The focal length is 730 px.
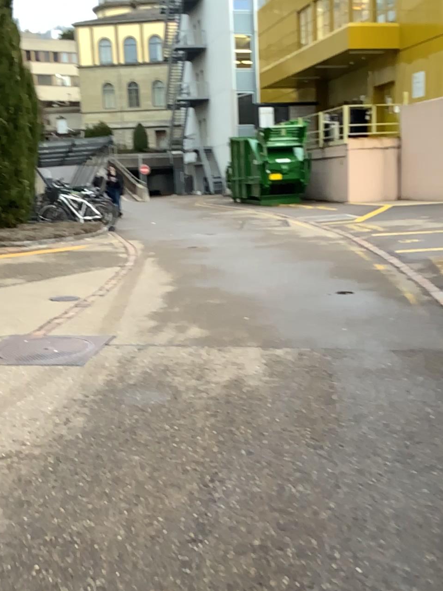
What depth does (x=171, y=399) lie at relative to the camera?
4.20m

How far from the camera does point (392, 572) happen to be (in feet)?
8.03

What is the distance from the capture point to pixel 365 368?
185 inches

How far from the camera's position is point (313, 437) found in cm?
363

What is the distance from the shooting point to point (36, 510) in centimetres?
294

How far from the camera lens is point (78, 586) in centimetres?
241

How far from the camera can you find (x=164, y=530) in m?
2.75

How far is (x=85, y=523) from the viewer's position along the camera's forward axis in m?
2.81

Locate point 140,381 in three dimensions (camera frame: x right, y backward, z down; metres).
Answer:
(-0.50, -4.51, 0.54)

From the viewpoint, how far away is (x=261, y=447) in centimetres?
351
